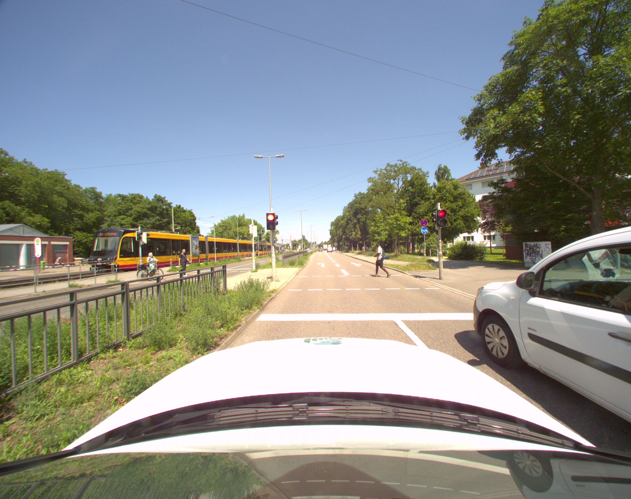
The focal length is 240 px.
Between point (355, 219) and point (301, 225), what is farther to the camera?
point (355, 219)

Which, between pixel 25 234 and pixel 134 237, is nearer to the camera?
pixel 134 237

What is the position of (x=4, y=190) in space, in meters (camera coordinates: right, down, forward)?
(-59.68, -10.68, 44.70)

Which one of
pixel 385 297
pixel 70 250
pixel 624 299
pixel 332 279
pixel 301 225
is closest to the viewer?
pixel 624 299

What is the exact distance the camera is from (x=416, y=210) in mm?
38632

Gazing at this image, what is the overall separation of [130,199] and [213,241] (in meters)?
40.9

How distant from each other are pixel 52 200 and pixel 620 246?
76098 mm

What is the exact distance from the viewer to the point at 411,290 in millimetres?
8268

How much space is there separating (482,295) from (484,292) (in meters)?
0.05

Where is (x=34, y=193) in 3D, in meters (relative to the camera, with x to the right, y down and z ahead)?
(-55.36, -10.48, 45.78)

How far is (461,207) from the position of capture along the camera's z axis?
30.4 meters

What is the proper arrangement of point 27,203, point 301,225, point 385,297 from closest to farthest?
point 385,297 < point 301,225 < point 27,203

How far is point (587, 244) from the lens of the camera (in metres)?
2.10

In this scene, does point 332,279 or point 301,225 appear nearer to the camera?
point 332,279

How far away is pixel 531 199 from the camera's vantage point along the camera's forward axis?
43.7 feet

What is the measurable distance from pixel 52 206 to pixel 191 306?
70.8m

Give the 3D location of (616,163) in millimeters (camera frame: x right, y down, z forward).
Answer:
(13145, -3704, 10479)

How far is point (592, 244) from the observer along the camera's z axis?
6.82 ft

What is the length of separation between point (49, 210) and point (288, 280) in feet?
227

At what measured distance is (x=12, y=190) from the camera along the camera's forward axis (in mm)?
44358

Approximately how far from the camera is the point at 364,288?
28.8 ft

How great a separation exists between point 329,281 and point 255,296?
5023 millimetres

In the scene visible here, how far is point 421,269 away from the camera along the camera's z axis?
13649mm
